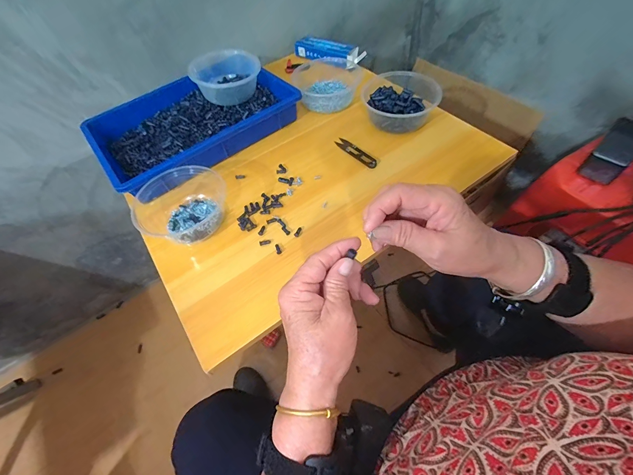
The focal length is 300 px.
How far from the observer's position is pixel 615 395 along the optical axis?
0.180m

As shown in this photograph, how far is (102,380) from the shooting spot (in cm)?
87.1

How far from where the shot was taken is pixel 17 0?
47.2 cm

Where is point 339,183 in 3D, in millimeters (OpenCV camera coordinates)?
(39, -93, 512)

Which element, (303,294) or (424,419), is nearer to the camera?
(303,294)

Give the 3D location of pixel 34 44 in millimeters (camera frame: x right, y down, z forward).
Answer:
(-489, -335, 514)

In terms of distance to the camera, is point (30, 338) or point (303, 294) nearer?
point (303, 294)

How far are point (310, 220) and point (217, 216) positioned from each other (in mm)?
151

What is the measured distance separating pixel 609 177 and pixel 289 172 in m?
0.562

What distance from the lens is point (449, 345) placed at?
30.39 inches

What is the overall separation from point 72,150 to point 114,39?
0.814ft

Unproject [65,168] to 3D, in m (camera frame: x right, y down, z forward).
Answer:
(-0.558, -0.153, 0.661)

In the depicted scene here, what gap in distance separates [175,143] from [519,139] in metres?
0.978

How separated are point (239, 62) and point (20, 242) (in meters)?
0.670

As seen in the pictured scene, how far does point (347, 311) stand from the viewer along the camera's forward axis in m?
0.222

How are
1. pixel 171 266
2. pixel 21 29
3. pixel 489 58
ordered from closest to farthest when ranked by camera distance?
pixel 171 266, pixel 21 29, pixel 489 58

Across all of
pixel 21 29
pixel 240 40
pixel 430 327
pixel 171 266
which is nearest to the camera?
pixel 171 266

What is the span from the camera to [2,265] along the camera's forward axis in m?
0.711

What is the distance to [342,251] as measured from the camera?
0.249m

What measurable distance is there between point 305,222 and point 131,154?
38.2 cm

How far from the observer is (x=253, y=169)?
0.546m

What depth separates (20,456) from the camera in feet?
2.526

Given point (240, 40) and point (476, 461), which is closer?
point (476, 461)
